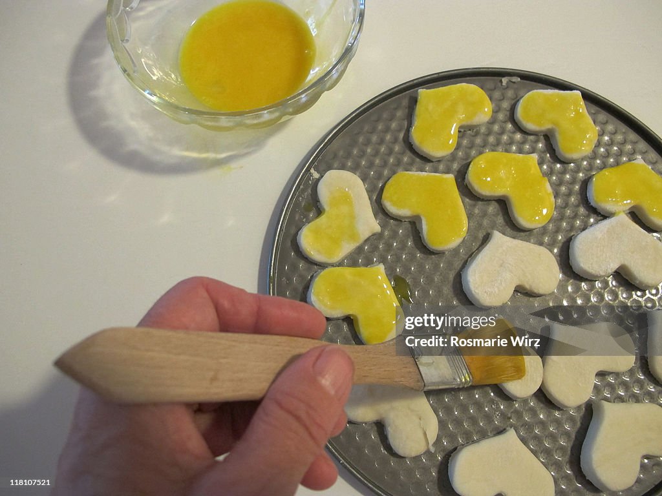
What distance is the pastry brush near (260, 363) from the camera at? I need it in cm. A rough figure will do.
The camera is 25 cm from the pastry brush near (260, 363).
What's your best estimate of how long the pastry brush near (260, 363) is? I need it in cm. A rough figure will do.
I make the pastry brush near (260, 363) about 18 cm.
